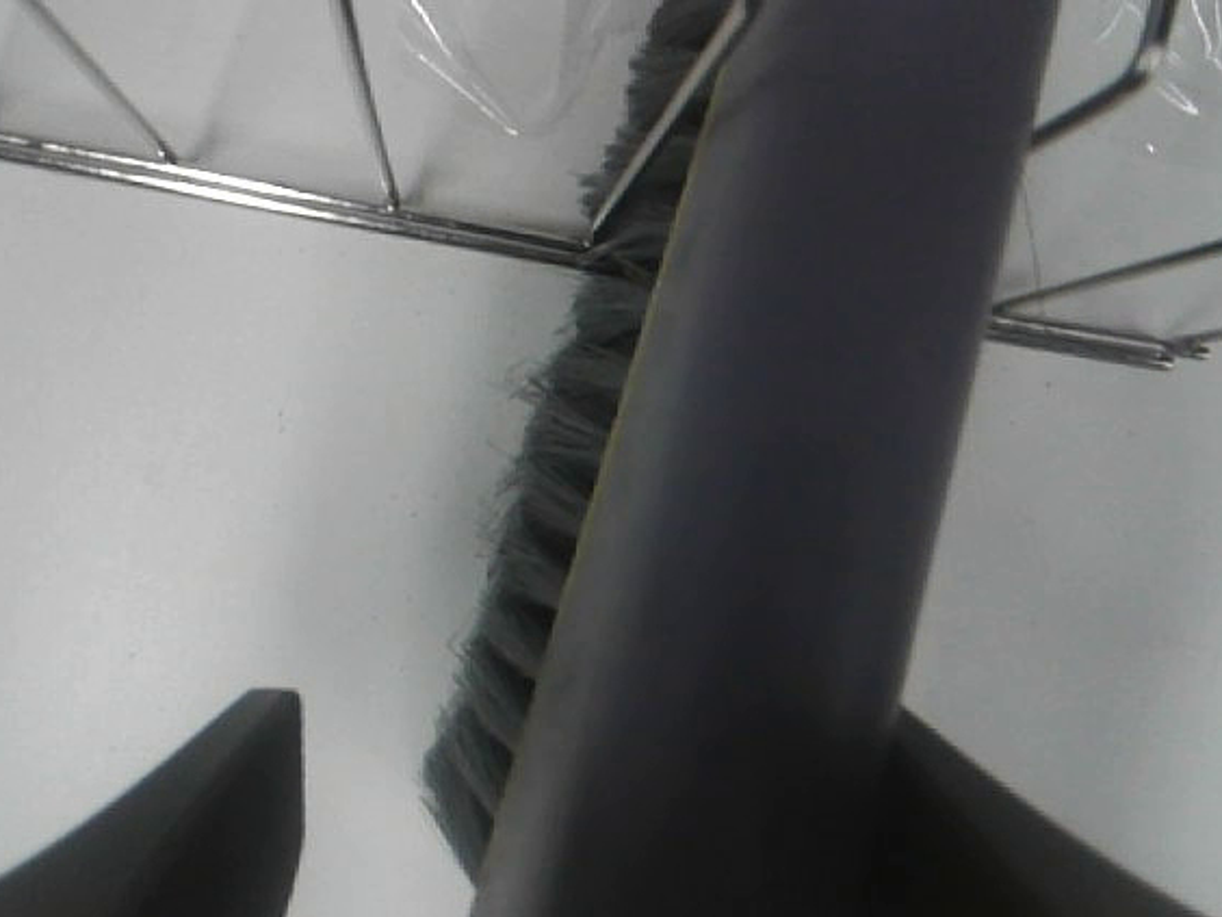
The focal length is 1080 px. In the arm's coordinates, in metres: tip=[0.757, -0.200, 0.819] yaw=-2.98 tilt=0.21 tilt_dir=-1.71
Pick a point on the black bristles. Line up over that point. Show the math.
Black bristles: pixel (536, 545)
Where the gripper would land: (562, 764)
Error right in the picture ≈ 0.002 m
Error up in the picture ≈ 0.008 m
Picture right, in the arm's axes = (cos(yaw), sin(yaw)) = (cos(-2.98), sin(-2.98)) = (-0.987, -0.161)
Picture up, in the arm's axes = (-sin(yaw), cos(yaw)) = (0.161, -0.987)
Move = error right × picture right + error up × picture up = 0.002 × (-0.987, -0.161) + 0.008 × (0.161, -0.987) = (-0.001, -0.008) m
New position = tip + move = (0.757, -0.200) + (-0.001, -0.008) = (0.756, -0.208) m
Distance to move = √((-0.001)² + (-0.008)²) = 0.008 m
Already lined up (within 0.02 m)? 0.008 < 0.02, so yes
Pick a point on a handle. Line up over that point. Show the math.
Handle: pixel (776, 545)
Where the gripper would land: (562, 764)
Error right in the picture ≈ 0.018 m
Error up in the picture ≈ 0.029 m
Picture right, in the arm's axes = (cos(yaw), sin(yaw)) = (cos(-2.98), sin(-2.98)) = (-0.987, -0.161)
Picture up, in the arm's axes = (-sin(yaw), cos(yaw)) = (0.161, -0.987)
Move = error right × picture right + error up × picture up = 0.018 × (-0.987, -0.161) + 0.029 × (0.161, -0.987) = (-0.013, -0.032) m
New position = tip + move = (0.757, -0.200) + (-0.013, -0.032) = (0.744, -0.232) m
Distance to move = √((-0.013)² + (-0.032)²) = 0.035 m
Already lined up (within 0.02 m)? 0.035 ≥ 0.02, so no
